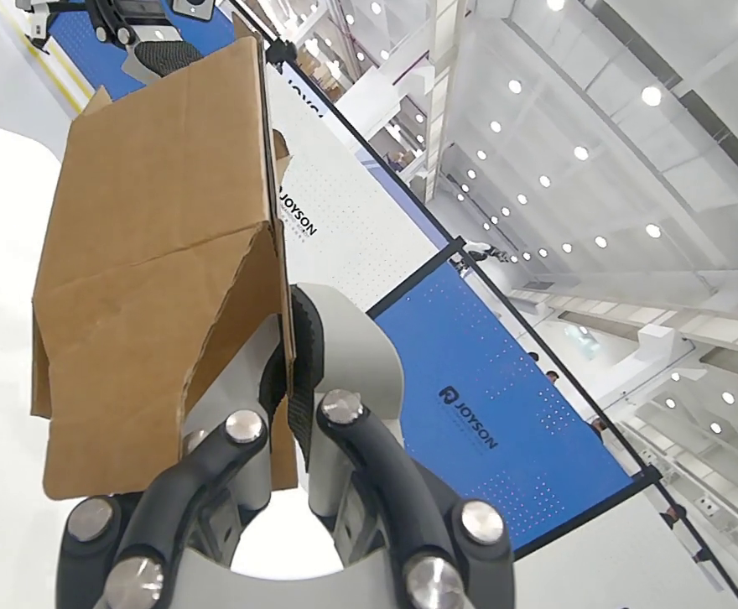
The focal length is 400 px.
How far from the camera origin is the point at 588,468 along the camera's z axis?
78.83 inches

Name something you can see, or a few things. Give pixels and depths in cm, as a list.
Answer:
- carton [157,228]: 10.0 cm

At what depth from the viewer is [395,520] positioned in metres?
0.067

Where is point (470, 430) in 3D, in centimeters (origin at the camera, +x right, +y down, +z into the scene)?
(44.0, 58.6, 194.2)

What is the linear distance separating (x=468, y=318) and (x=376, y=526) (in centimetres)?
179.8

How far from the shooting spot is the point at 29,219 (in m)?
0.446

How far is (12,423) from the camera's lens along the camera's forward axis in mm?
291

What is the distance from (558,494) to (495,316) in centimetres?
91.5

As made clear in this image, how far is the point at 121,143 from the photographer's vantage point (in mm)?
114

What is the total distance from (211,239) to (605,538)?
262.7 centimetres

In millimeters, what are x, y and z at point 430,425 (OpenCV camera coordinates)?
(263, 573, 1944)

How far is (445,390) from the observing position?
1.894 m

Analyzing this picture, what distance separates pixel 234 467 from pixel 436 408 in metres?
1.931

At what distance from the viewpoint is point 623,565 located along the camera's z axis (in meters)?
2.145

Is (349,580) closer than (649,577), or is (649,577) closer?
(349,580)

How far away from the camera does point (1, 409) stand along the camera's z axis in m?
0.289

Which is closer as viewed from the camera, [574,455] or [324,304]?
[324,304]

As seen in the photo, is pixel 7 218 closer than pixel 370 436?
No
